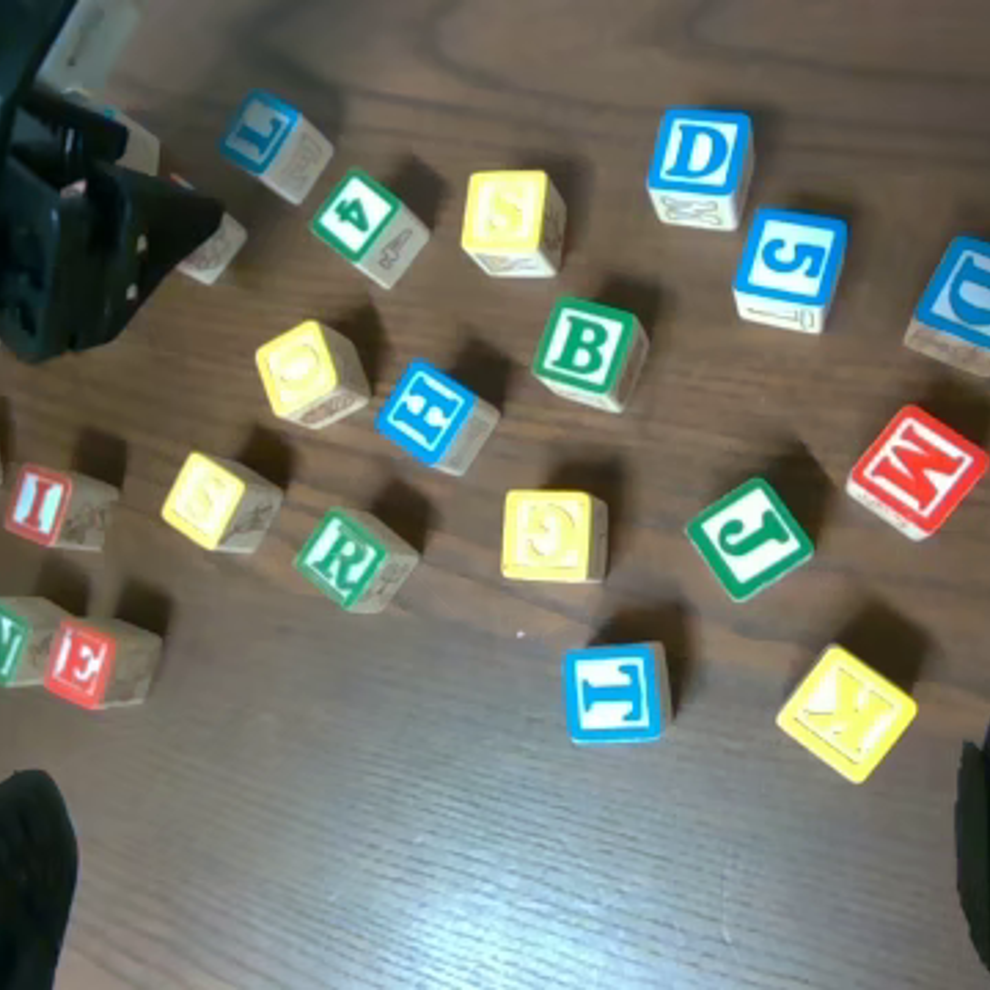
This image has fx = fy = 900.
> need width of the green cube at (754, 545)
~3.0 cm.
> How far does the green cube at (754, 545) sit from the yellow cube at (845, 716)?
~5.7 cm.
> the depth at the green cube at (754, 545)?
~28.2 cm.
